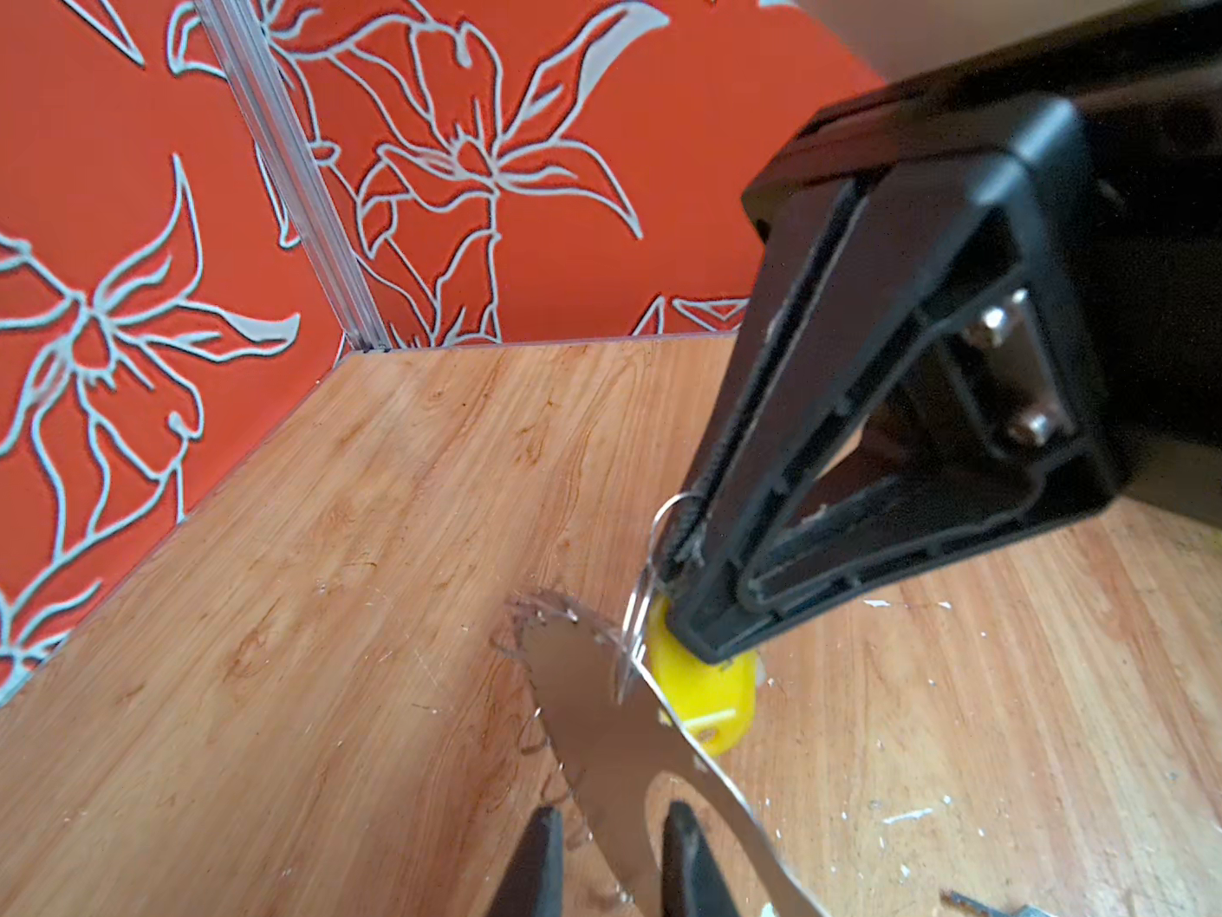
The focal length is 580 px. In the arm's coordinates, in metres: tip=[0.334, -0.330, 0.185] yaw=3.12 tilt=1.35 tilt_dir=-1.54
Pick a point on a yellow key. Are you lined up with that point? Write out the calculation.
Yellow key: pixel (707, 699)
Spot straight below the gripper: below the picture
Error right in the picture: about 0.019 m
Error up in the picture: about 0.026 m
Picture right, in the arm's axes = (cos(yaw), sin(yaw)) = (cos(3.12), sin(3.12)) = (-1.000, 0.022)
Picture up, in the arm's axes = (-sin(yaw), cos(yaw)) = (-0.022, -1.000)
Move = error right * picture right + error up * picture up = 0.019 * (-1.000, 0.022) + 0.026 * (-0.022, -1.000) = (-0.020, -0.026) m
Target = tip + move = (0.334, -0.330) + (-0.020, -0.026) = (0.314, -0.356) m
Length of the move = sqrt((-0.020)^2 + (-0.026)^2) = 0.033 m
Lined up (within 0.02 m)? 0.033 >= 0.02, so no
